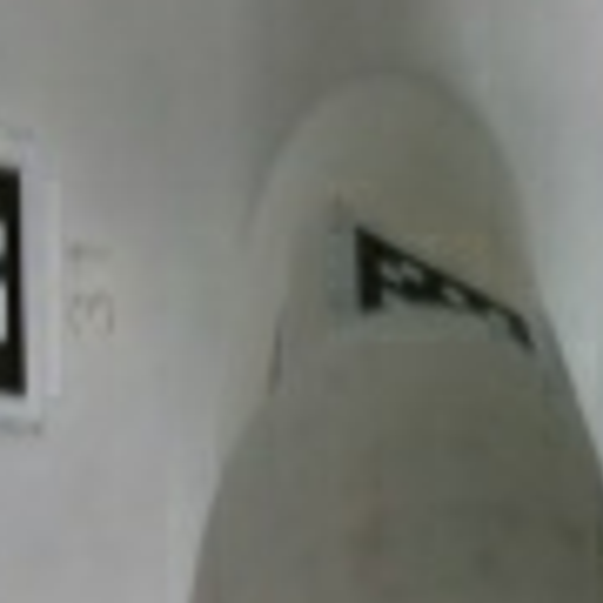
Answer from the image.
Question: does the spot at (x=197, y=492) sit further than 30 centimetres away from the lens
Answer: Nope

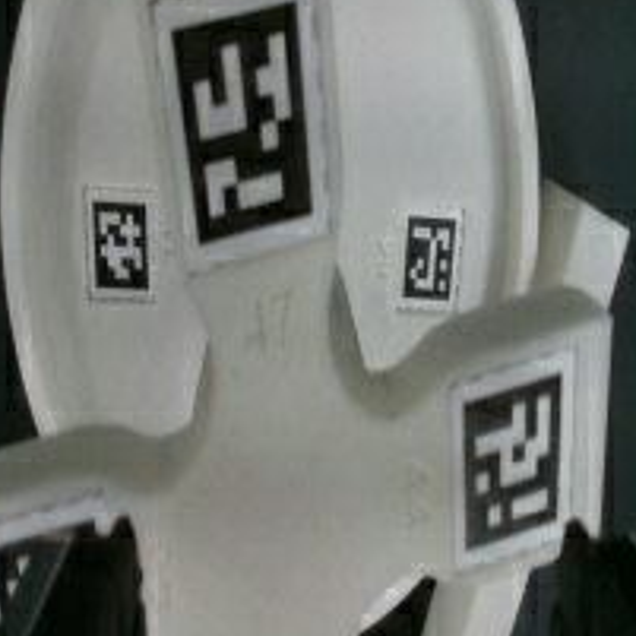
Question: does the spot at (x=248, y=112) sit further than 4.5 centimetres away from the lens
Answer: Yep

